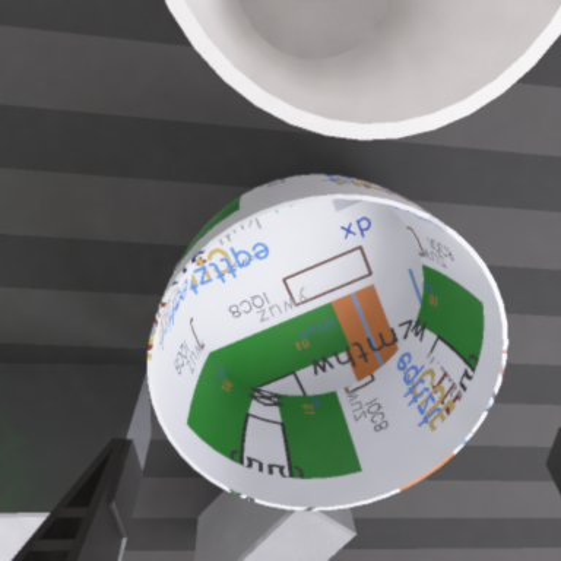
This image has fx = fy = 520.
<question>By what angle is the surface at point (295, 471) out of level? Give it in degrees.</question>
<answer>~88°</answer>
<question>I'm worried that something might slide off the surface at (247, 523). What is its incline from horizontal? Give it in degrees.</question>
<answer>~90°</answer>
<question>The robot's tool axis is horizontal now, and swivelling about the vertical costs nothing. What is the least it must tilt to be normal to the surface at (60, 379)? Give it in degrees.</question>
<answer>~0°</answer>
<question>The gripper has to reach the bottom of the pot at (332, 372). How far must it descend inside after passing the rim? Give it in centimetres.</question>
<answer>~5.8 cm</answer>
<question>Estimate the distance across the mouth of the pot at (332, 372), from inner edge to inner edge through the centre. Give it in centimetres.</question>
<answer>~11.0 cm</answer>
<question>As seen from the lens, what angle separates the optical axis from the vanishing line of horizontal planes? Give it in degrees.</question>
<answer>~67°</answer>
